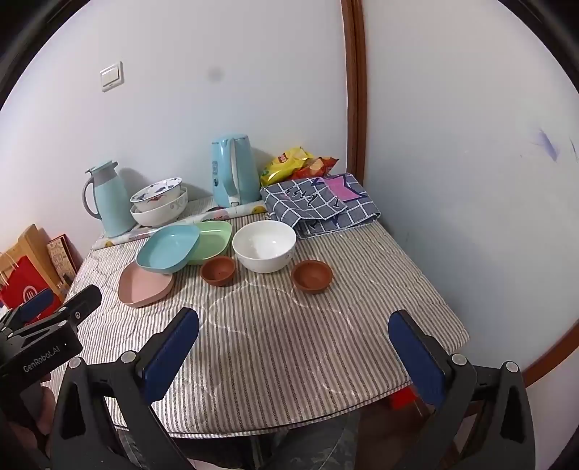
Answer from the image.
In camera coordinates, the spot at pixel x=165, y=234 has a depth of 0.464 meters.
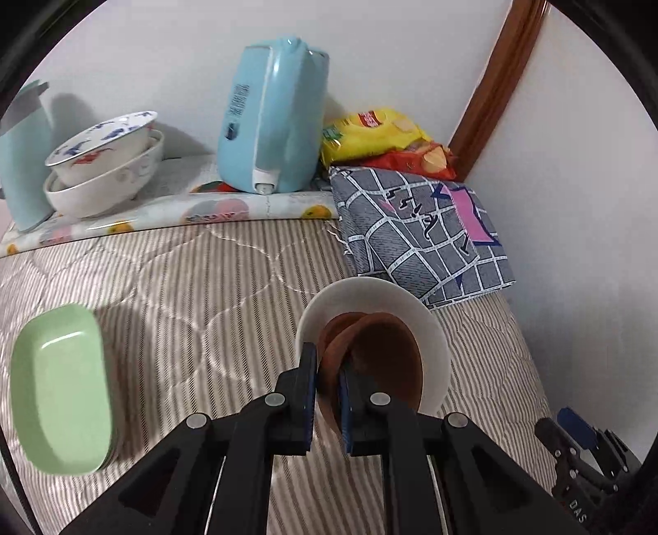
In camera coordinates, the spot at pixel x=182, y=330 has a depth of 0.195 meters.
